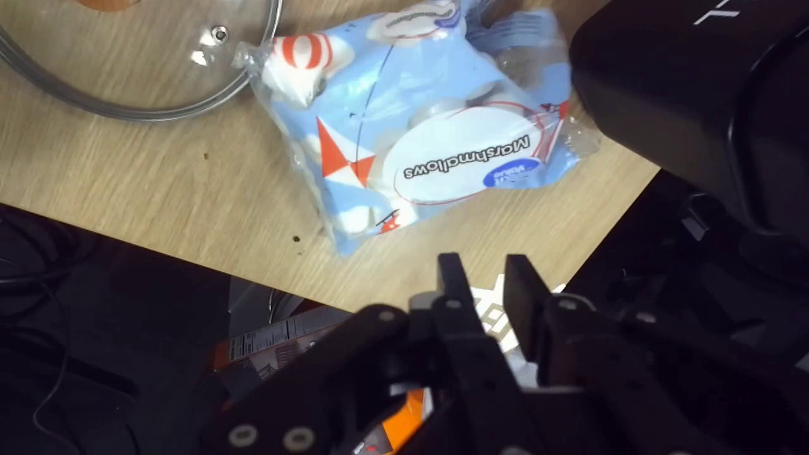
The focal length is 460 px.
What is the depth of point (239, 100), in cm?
31.2
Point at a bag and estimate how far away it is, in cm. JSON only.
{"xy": [373, 83], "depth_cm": 27.3}
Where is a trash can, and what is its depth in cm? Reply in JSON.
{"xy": [657, 89], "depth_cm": 25.8}
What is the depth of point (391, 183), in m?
0.31
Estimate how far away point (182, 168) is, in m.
0.32
